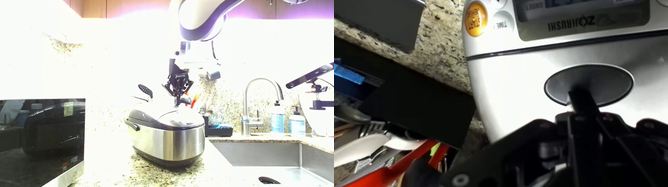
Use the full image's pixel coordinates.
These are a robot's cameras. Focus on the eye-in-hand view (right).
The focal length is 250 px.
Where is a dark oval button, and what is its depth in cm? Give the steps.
Position in the image: (609, 82)
Opposite edges: (545, 83), (632, 86)
Size in the image = √((632 − 545)² + (86 − 83)²) = 87 px
Physical size ≈ 5.9 cm
Distance = focal length × physical size ÷ size in the image = 250 × 5.9 ÷ 87 = 17.0 cm
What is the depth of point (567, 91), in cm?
17.5
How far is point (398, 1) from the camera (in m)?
0.381
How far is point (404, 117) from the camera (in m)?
0.376
